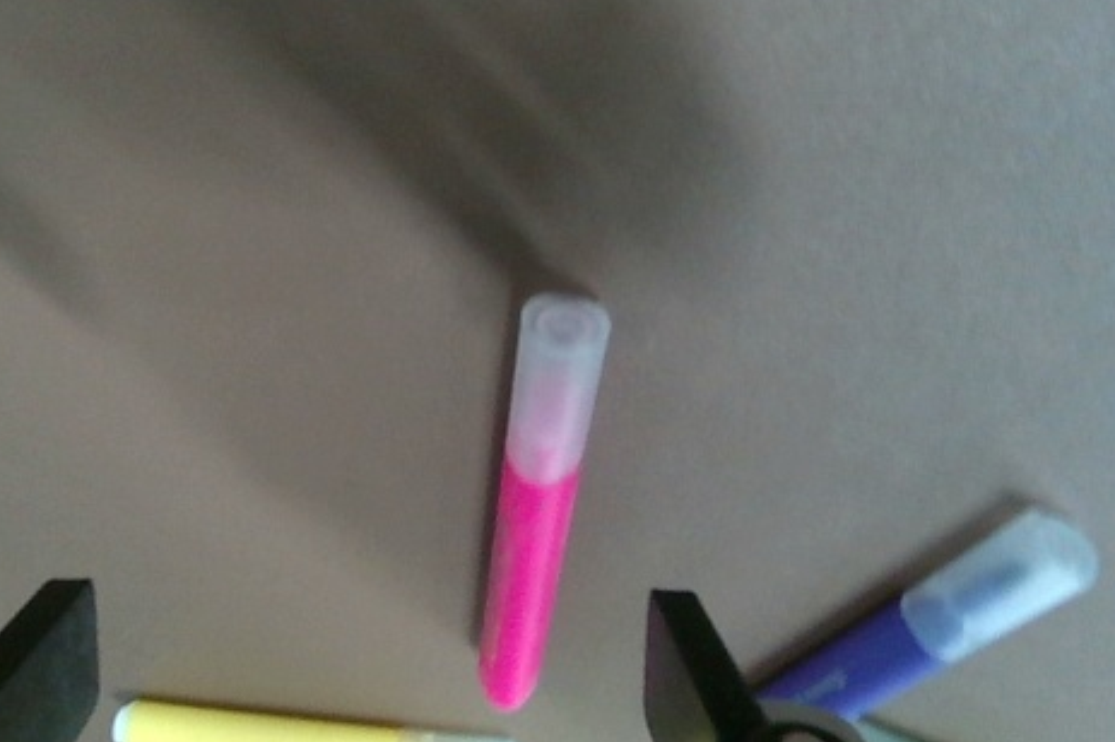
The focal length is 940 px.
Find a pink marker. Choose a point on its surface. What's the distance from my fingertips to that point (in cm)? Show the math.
Where the fingertips would meet: at (371, 645), depth ≈ 16.4 cm
Pink marker: at (564, 331), depth ≈ 15.8 cm
Ahead = object depth - fingertip depth = 15.8 - 16.4 = -0.6 cm
Right of the fingertips ≈ 3.3 cm
Down from the fingertips ≈ -5.6 cm
Straight-line distance = sqrt(ahead^2 + right^2 + down^2) = sqrt((-0.6)^2 + 3.3^2 + (-5.6)^2) = 6.5 cm
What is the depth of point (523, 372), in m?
0.164
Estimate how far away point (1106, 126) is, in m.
0.123
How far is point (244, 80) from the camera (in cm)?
14.4
